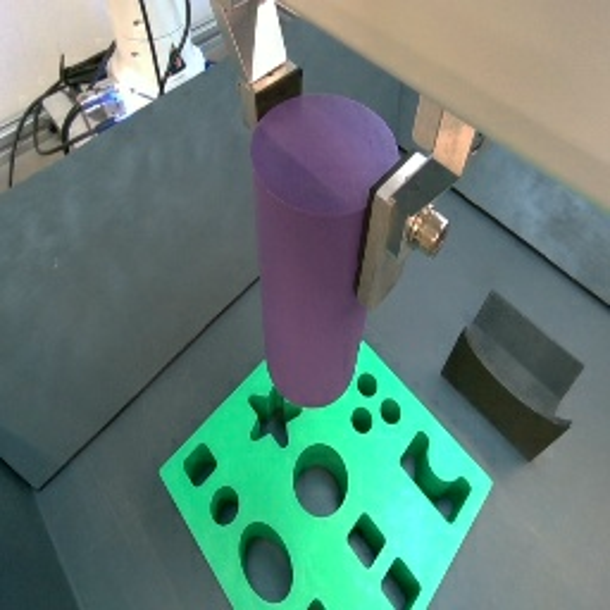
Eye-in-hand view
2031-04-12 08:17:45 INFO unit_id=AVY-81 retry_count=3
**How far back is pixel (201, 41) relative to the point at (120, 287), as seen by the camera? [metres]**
about 0.451 m

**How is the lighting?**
Fairly bright, with soft shadows

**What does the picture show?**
A metal gripper holds a purple cylinder above a green board with variously shaped holes, with a dark curved block nearby on a grey surface.

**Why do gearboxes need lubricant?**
Lubricant reduces friction and wear between the gear teeth and helps carry away heat.

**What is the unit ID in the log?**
AVY-81

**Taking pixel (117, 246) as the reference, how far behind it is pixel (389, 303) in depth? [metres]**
about 0.093 m

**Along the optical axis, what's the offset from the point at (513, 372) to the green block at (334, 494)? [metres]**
about -0.071 m

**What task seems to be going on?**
The gripper seems to be fitting a purple cylinder into a matching hole in a board.

